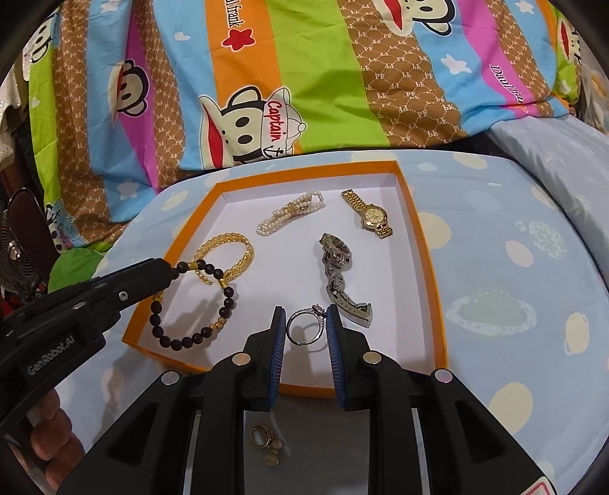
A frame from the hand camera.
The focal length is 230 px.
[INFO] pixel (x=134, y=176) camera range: 47 cm
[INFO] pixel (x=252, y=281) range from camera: 18 cm
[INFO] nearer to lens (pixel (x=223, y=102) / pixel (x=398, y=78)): pixel (x=398, y=78)
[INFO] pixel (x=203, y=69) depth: 33 cm
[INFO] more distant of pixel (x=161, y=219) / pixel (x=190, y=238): pixel (x=161, y=219)
